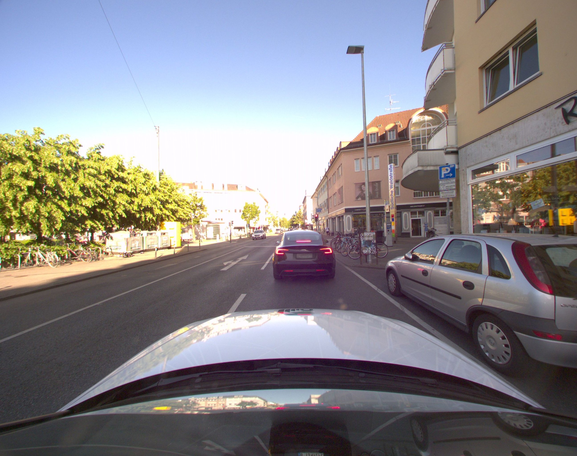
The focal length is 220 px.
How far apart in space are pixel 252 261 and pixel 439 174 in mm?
8084

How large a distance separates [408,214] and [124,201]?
87.6ft

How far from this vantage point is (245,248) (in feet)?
58.1

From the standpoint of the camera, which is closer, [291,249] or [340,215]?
[291,249]

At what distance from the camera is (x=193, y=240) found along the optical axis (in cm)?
3397

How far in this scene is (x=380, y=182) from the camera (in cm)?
2582

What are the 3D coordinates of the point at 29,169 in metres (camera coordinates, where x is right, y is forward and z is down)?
(-11.92, 9.80, -2.58)

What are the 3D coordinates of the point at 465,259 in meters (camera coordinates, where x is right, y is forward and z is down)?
(2.35, 2.93, 0.44)

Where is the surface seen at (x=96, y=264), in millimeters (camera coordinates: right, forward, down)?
(-9932, 10962, 1906)

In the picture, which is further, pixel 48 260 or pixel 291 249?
pixel 48 260

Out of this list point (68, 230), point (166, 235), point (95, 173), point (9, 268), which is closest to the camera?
point (9, 268)

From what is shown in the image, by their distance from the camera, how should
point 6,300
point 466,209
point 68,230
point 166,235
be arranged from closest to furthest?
1. point 6,300
2. point 466,209
3. point 68,230
4. point 166,235

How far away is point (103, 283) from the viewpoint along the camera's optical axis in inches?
278

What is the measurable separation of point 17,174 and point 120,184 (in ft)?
15.7

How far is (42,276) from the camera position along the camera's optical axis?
27.3 feet

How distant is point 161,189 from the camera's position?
18350mm

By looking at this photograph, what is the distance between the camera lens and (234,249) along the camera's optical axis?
17.3 m

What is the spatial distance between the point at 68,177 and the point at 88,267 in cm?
540

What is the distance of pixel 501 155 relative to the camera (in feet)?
22.6

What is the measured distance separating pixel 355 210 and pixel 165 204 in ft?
67.8

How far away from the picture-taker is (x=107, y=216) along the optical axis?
47.6 ft

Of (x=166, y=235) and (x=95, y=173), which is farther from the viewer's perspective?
(x=166, y=235)

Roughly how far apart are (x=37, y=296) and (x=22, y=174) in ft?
23.2
